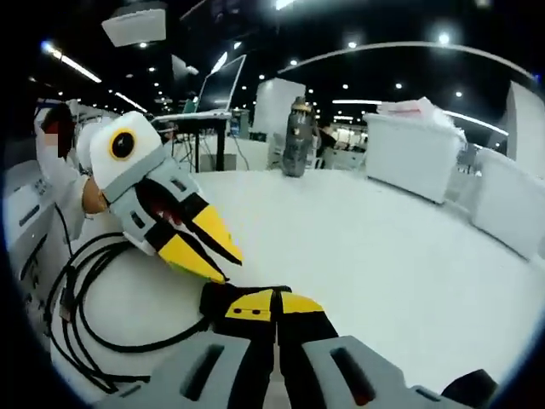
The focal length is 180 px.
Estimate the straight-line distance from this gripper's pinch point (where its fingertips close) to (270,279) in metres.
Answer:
0.030

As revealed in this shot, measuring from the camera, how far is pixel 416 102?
0.422 m

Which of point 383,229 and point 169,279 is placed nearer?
point 169,279

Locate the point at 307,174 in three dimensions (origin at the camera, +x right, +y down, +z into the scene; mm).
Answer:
(87, -102, 591)

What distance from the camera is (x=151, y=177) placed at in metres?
0.137

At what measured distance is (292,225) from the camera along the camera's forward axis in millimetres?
247

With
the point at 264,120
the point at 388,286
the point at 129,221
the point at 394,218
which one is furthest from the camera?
the point at 264,120

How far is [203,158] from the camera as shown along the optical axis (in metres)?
1.825

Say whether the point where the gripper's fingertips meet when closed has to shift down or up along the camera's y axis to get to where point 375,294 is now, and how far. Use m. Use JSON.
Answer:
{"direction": "down", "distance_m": 0.025}

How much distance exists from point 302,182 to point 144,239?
1.368 ft

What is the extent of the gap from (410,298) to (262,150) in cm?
216.2

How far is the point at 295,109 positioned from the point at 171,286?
0.502 m

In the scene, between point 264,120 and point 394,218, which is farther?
point 264,120

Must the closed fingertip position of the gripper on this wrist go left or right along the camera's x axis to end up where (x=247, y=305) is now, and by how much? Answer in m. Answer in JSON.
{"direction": "left", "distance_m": 0.029}

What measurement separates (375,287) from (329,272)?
0.160 ft

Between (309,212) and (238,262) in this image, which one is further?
(309,212)

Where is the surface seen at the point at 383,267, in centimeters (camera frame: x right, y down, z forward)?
(11.3, 7.0, 16.8)

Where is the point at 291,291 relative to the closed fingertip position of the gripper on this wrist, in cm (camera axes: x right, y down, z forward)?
(-0.3, 1.5, 0.7)

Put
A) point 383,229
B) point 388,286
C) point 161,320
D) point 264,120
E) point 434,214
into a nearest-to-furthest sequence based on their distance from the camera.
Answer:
1. point 161,320
2. point 388,286
3. point 383,229
4. point 434,214
5. point 264,120

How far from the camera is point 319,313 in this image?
0.252ft

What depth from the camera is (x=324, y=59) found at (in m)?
2.951

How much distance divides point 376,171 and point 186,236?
72.4cm

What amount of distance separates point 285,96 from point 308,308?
5.272m

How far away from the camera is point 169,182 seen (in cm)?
13.8

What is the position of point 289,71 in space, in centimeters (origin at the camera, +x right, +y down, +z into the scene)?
(21.5, -352.2, 378.8)

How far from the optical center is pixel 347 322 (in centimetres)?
10.6

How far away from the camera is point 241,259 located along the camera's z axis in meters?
0.114
